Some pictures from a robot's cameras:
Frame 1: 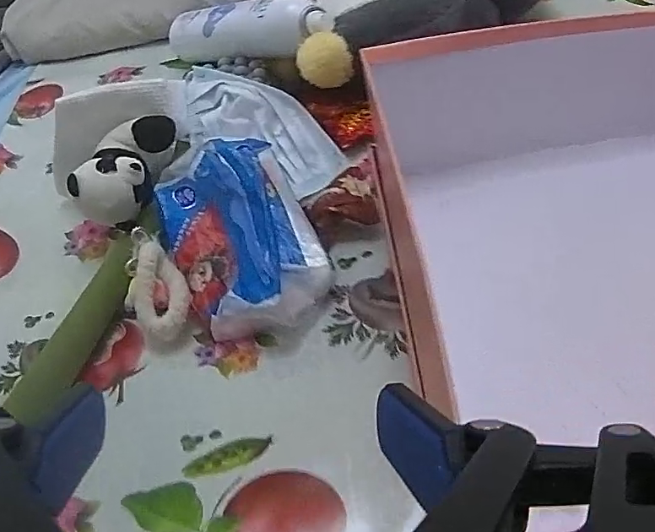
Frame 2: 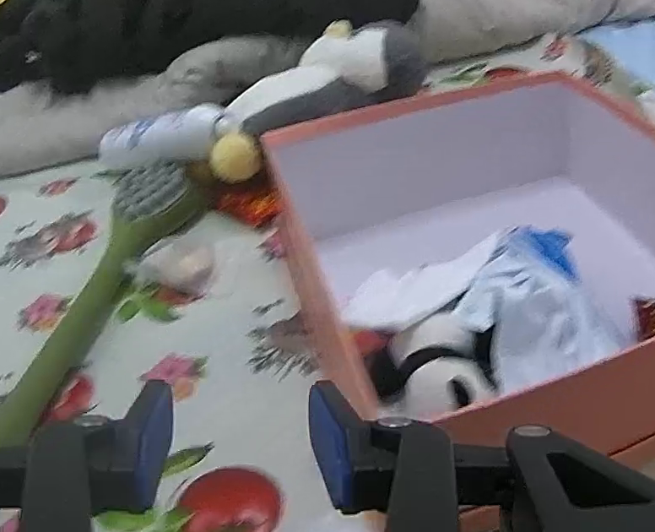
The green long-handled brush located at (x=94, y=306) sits 0.551 m from the camera.
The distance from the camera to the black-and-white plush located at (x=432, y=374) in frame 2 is 0.370 m.
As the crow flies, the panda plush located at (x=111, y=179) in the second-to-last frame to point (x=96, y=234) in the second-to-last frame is 0.091 m.
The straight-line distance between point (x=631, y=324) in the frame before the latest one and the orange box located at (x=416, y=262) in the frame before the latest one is 0.181 m.
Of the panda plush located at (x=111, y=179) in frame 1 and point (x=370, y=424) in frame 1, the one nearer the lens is point (x=370, y=424) in frame 1.
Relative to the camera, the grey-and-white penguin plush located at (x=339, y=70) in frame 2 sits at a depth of 0.699 m.
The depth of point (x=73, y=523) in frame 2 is 0.070 m.
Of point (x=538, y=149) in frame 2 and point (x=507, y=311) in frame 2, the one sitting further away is point (x=538, y=149) in frame 2.
